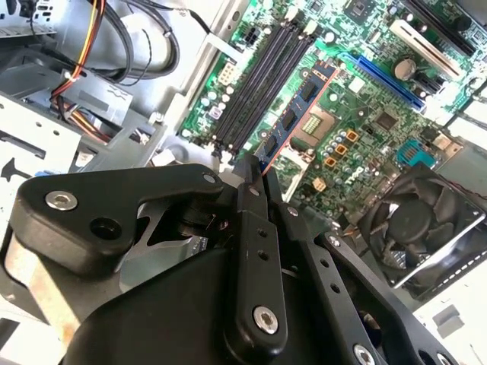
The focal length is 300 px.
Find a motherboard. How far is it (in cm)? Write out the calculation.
Position in the image: (408, 58)
Edge pixels: (237, 27), (458, 150)
Span in the image = √((458 − 237)² + (150 − 27)²) = 253 px
Actual span ≈ 25.1 cm
Distance = focal length × actual span ÷ span in the image = 300 × 25.1 ÷ 253 = 29.8 cm
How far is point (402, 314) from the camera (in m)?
0.089
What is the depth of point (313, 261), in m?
0.089
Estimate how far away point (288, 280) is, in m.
0.087
